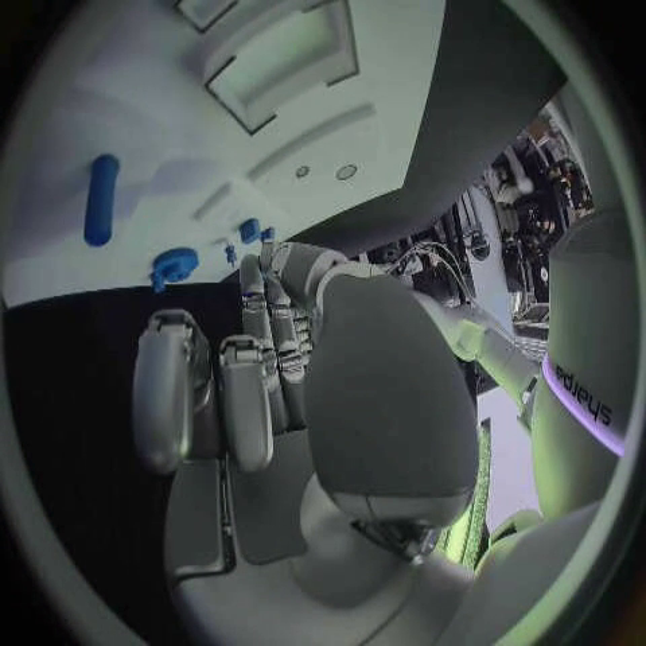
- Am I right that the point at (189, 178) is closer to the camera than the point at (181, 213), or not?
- yep
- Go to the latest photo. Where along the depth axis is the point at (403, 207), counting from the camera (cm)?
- about 33.3 centimeters
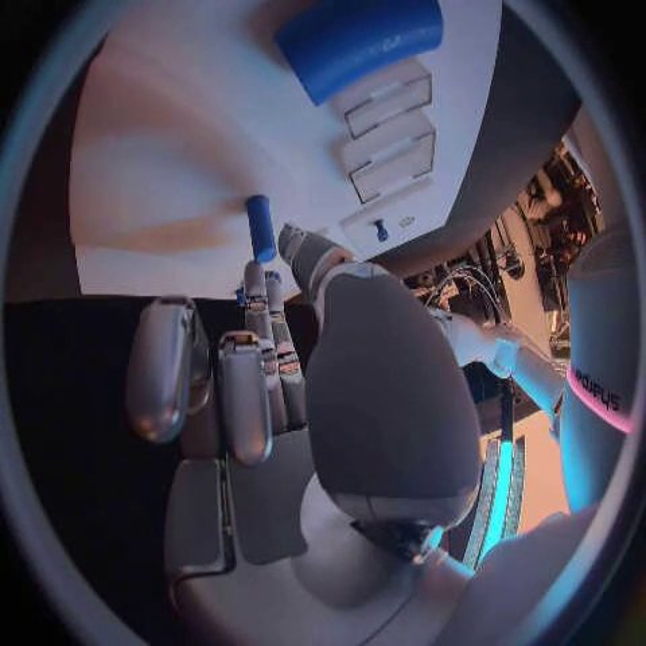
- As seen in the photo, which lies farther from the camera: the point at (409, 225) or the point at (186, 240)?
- the point at (409, 225)
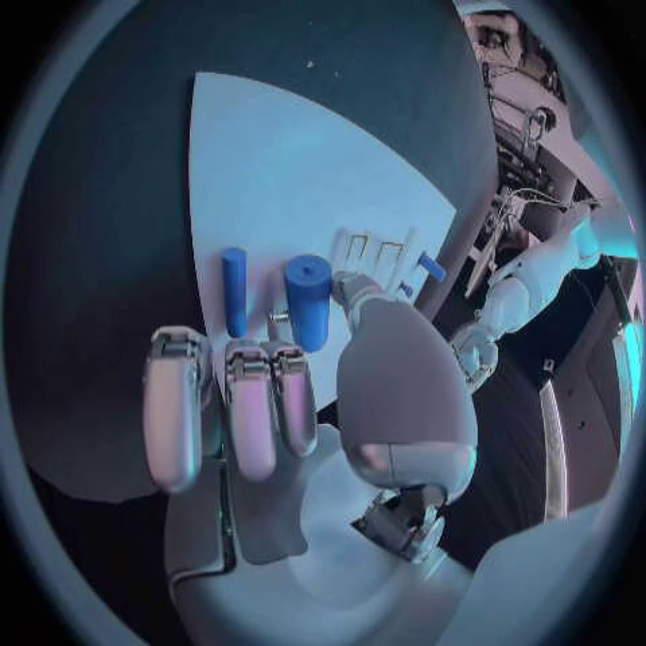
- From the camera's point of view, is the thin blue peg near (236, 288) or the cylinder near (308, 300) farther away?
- the cylinder
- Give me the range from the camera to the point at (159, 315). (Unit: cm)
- about 9.1 centimeters
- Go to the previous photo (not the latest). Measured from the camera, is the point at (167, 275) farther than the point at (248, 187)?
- yep
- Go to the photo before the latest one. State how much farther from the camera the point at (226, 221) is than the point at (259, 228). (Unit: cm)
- about 2.2 centimeters
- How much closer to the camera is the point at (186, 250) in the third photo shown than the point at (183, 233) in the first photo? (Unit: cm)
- 7.2 centimeters
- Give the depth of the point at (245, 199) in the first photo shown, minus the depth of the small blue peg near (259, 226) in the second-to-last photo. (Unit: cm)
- 4.4 centimeters
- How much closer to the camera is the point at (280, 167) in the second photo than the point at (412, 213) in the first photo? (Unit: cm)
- 26.8 centimeters
